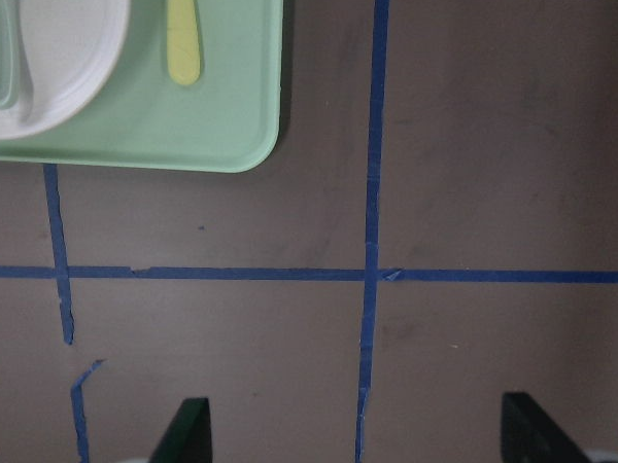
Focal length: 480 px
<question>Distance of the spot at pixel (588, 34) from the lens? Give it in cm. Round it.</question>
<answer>Around 33 centimeters</answer>
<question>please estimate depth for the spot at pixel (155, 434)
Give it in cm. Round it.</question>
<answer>Around 41 centimeters</answer>
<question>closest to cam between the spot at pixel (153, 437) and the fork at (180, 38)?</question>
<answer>The fork at (180, 38)</answer>
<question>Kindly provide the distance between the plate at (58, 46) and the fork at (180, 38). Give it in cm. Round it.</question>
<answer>Around 9 centimeters</answer>
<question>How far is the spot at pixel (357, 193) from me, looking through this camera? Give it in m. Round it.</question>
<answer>Around 0.36 meters</answer>
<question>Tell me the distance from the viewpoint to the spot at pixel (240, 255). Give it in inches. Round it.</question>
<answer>Around 15 inches</answer>
